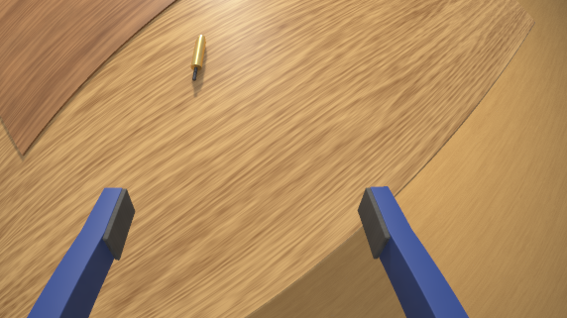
Hey, is the plug within 14 cm of your fingertips right now? Return JSON.
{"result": false}
How far left or right should I steer the arm to line up with the spot at pixel (388, 107), in cm? Return JSON. Count right as positive.
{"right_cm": 13}
What's the distance between the gripper's fingertips and the spot at pixel (163, 100), in cm? Return JSON.
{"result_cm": 16}
